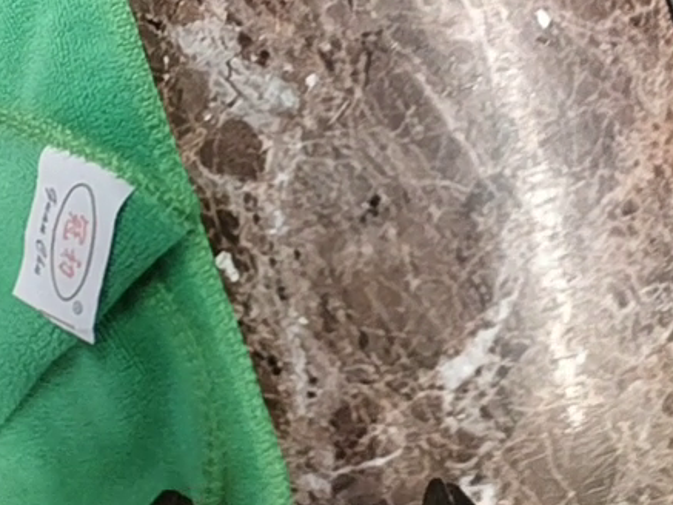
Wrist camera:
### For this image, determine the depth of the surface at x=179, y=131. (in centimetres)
13.0 centimetres

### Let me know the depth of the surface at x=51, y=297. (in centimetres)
10.1 centimetres

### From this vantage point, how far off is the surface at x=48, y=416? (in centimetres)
11.7 centimetres

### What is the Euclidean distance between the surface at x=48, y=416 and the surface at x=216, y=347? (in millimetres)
49 millimetres

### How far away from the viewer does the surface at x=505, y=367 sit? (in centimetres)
12.9 centimetres

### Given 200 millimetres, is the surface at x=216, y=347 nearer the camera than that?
Yes

